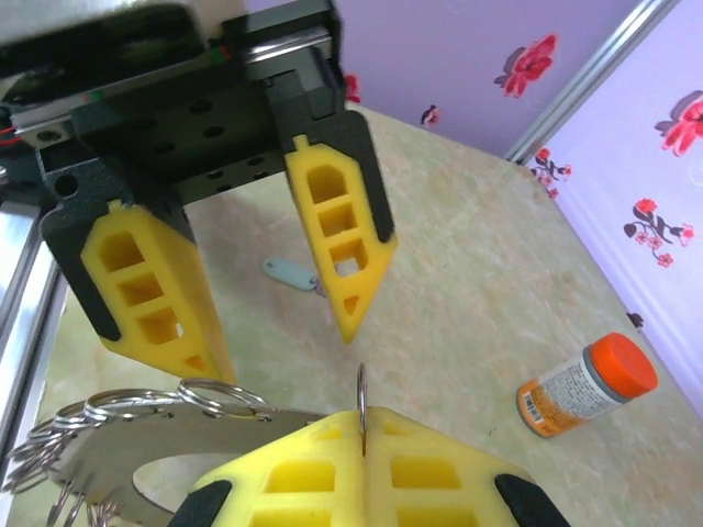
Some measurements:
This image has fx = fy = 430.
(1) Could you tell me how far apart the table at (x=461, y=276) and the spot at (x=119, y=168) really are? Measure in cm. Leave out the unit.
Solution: 42.5
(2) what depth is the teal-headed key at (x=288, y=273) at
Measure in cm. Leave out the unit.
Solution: 37.5
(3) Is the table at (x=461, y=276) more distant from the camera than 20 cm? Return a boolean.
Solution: True
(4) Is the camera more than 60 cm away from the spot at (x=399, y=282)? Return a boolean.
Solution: False
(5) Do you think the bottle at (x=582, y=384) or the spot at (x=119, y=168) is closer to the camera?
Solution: spot at (x=119, y=168)
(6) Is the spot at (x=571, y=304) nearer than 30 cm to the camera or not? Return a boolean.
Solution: False
